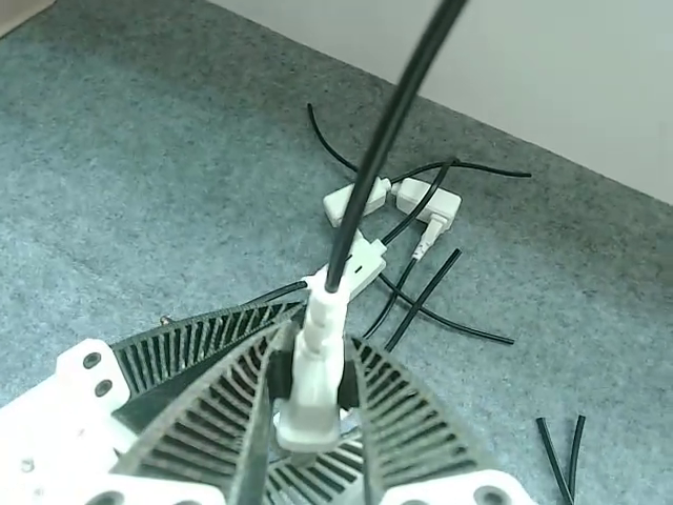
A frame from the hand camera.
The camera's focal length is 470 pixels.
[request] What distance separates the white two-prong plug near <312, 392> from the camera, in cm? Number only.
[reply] 11.3
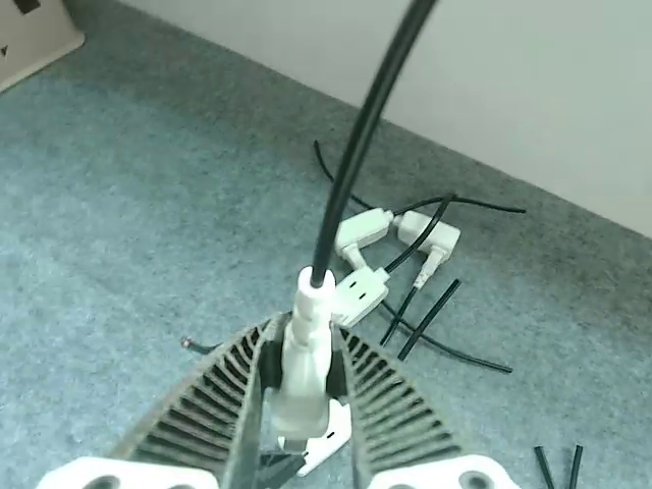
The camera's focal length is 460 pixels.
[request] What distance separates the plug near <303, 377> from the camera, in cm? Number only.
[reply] 11.3
